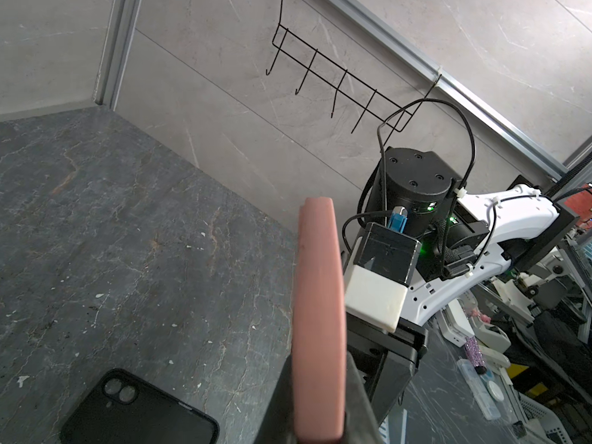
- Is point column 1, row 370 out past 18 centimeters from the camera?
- yes
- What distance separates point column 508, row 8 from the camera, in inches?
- ~20.0 inches
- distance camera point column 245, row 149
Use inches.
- ~30.4 inches
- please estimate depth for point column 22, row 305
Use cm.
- ~37.1 centimeters
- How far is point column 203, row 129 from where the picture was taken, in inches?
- ~30.4 inches
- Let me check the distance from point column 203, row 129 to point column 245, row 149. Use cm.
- ~11.8 centimeters
